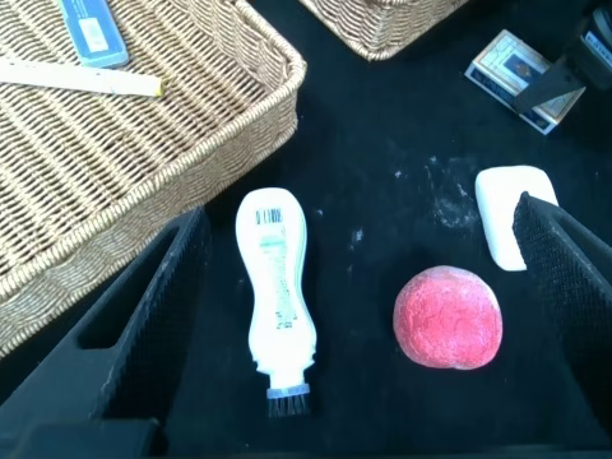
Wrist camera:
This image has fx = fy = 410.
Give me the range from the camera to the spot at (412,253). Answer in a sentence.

The scene depth at the spot at (412,253) is 32.0 cm.

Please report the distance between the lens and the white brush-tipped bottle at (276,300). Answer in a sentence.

Looking through the camera, the white brush-tipped bottle at (276,300) is about 26.1 cm away.

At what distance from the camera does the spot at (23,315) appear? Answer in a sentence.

The spot at (23,315) sits 25.3 cm from the camera.

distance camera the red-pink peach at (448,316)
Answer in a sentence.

In camera coordinates, the red-pink peach at (448,316) has a depth of 23.8 cm.

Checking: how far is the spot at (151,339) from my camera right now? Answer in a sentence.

In camera coordinates, the spot at (151,339) has a depth of 8.4 cm.

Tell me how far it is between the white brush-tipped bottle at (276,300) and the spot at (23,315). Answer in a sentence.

From the white brush-tipped bottle at (276,300) to the spot at (23,315) it is 15.0 cm.

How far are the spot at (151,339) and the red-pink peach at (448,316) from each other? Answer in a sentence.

In the real scene, the spot at (151,339) and the red-pink peach at (448,316) are separated by 19.4 cm, point to point.

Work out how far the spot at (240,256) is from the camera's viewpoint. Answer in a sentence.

The distance from the camera to the spot at (240,256) is 30.7 cm.

